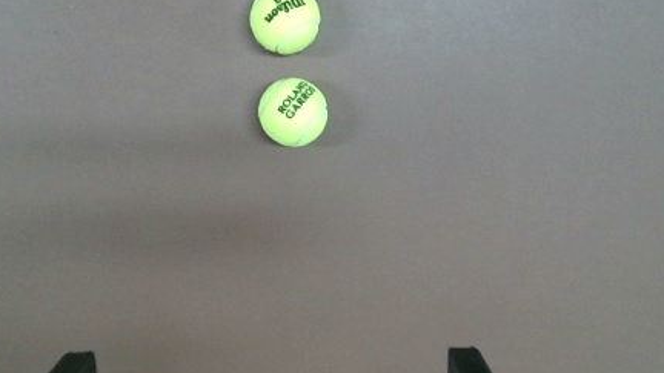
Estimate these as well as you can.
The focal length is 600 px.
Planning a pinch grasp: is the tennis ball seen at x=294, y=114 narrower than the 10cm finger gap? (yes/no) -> yes
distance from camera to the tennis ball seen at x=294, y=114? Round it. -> Around 0.57m.
